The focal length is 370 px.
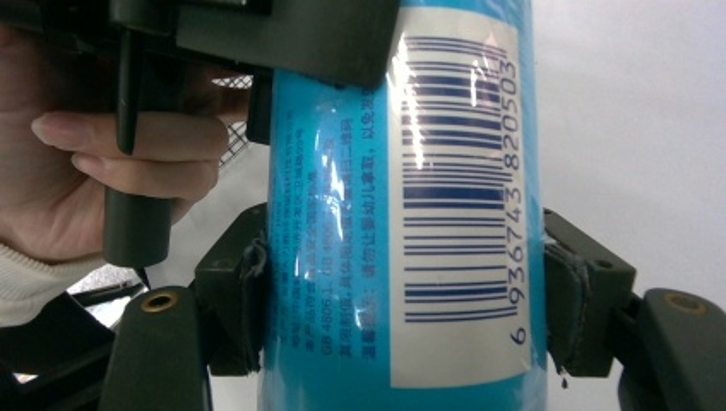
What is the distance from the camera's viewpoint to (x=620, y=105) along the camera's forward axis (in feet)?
0.65

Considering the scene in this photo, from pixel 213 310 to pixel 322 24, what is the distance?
61 mm

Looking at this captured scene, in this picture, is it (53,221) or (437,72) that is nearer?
(437,72)

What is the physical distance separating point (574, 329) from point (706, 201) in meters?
0.14

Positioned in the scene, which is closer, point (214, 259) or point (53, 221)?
point (214, 259)

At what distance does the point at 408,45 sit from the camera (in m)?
0.06

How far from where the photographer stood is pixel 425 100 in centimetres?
6.3

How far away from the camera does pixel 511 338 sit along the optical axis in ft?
0.21

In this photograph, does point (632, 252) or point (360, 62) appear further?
point (632, 252)

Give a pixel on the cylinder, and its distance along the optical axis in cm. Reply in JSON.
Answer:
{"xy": [343, 214], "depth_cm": 6.3}

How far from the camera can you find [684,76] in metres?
0.19

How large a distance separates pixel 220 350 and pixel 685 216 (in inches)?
7.62

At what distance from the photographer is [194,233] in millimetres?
284

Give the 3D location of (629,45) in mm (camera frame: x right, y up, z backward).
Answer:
(155, 93, -214)

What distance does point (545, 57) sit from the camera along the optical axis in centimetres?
23.4

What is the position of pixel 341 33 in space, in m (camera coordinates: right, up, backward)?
(-0.004, 0.036, -0.077)

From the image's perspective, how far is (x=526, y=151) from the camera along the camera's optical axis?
71 mm

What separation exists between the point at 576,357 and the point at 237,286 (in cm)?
6.5
